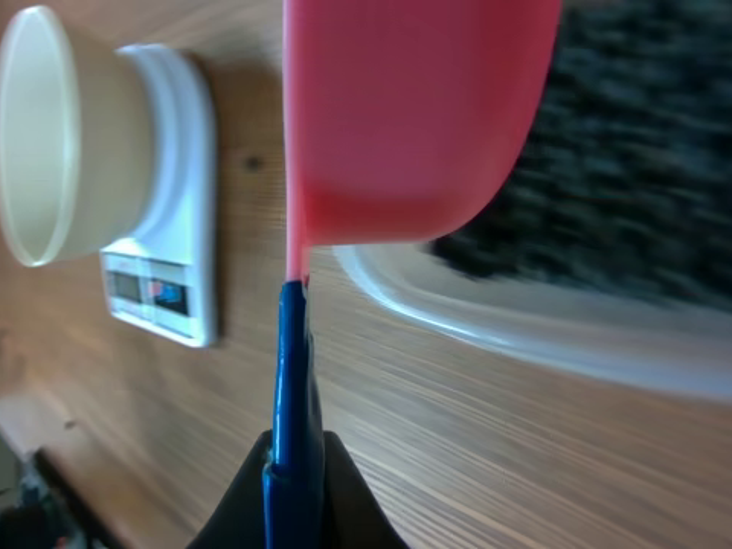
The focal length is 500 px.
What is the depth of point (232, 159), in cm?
34.1
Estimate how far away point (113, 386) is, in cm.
51.1
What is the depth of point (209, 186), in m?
0.345
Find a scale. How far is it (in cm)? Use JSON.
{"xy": [159, 261], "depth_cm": 37.7}
